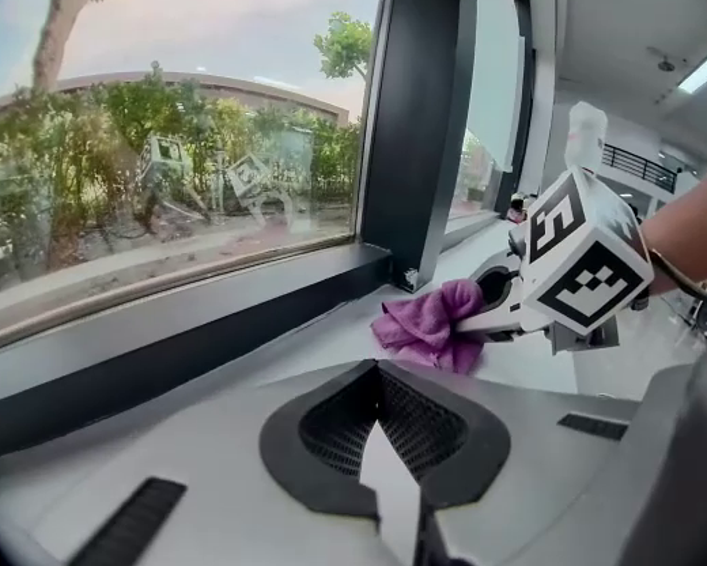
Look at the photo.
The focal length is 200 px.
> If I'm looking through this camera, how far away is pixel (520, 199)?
1.295 m
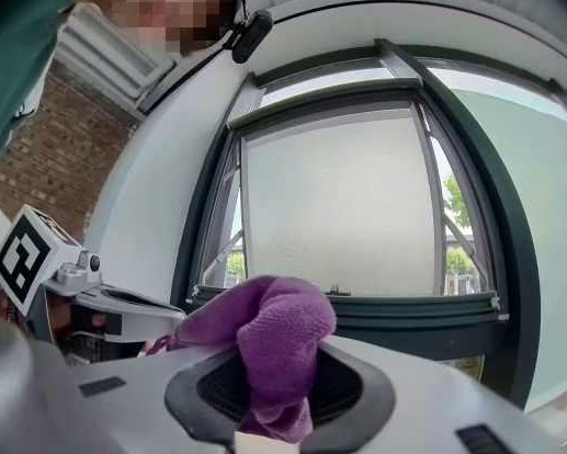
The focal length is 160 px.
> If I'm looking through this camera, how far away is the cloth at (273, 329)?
0.066 m
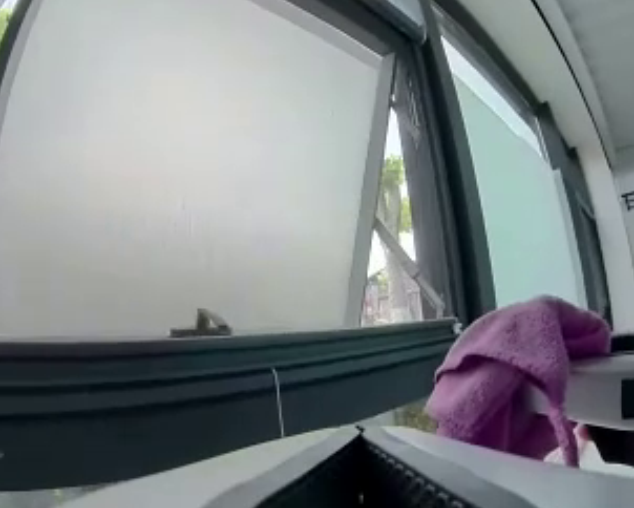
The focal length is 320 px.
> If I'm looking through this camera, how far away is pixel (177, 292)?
0.540 m
